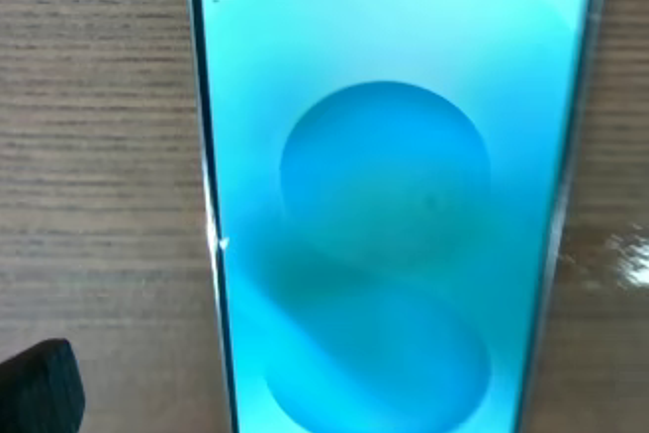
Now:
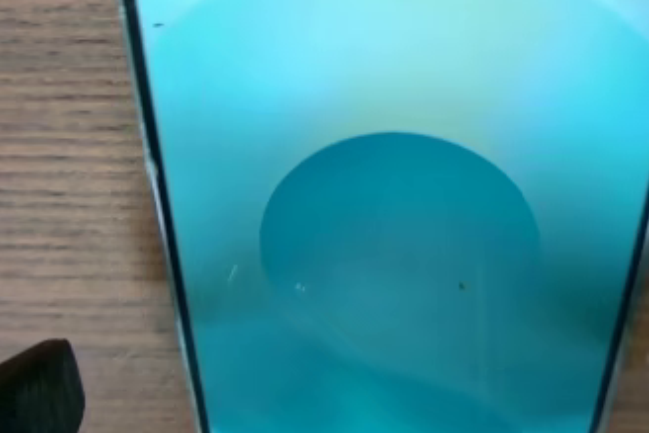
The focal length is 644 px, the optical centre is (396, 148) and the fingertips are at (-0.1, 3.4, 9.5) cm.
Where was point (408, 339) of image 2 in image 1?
[391, 250]
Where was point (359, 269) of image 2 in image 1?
[352, 191]
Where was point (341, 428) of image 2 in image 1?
[337, 331]
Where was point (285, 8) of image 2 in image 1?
out of view
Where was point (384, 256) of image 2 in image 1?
[374, 180]
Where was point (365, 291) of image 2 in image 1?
[359, 210]
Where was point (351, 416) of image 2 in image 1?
[345, 320]
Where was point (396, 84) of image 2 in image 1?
[385, 45]
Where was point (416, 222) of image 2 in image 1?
[398, 152]
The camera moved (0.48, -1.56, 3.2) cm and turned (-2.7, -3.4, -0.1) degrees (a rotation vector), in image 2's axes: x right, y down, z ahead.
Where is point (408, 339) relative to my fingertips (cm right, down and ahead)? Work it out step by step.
In image 1: (391, 250)
Lens distortion: small
Without the rotation = (391, 250) rotated by (2.7, 3.4, 0.1) degrees = (429, 219)
Shift in y = 219 − 339 = -120 px
Pixels from centre = 219 − 148 = 71 px
Depth = (focal length × move down − pixels from centre × move ahead) / shift = (644 × (-1.56) − 71 × 3.2) / (-120) = (-1004.64 − 227.2) / (-120) = -1231.84 / (-120) = 10.3 cm
Right of the camera = (x − centre x) × depth / focal length = (408 − 396) × 10.3 / 644 = 0.2 cm
Down from the camera = (y − centre y) × depth / focal length = (339 − 148) × 10.3 / 644 = 3.1 cm
From the fingertips = (right, down, depth) − fingertips = (0.2, 3.1, 10.3) − (-0.1, 3.4, 9.5) = (0.3, -0.3, 0.8) cm
Between the fingers? maybe
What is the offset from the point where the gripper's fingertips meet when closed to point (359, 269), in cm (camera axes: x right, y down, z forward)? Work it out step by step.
In image 1: (352, 191)
Lens distortion: small
Without the rotation = (352, 191) rotated by (2.7, 3.4, 0.1) degrees = (390, 160)
Shift in y = 160 − 269 = -109 px
Pixels from centre = 160 − 148 = 12 px
Depth = (focal length × move down − pixels from centre × move ahead) / shift = (644 × (-1.56) − 12 × 3.2) / (-109) = (-1004.64 − 38.4) / (-109) = -1043.04 / (-109) = 9.6 cm
Right of the camera = (x − centre x) × depth / focal length = (359 − 396) × 9.6 / 644 = -0.6 cm
Down from the camera = (y − centre y) × depth / focal length = (269 − 148) × 9.6 / 644 = 1.8 cm
From the fingertips = (right, down, depth) − fingertips = (-0.6, 1.8, 9.6) − (-0.1, 3.4, 9.5) = (-0.5, -1.6, 0.1) cm
Between the fingers? maybe
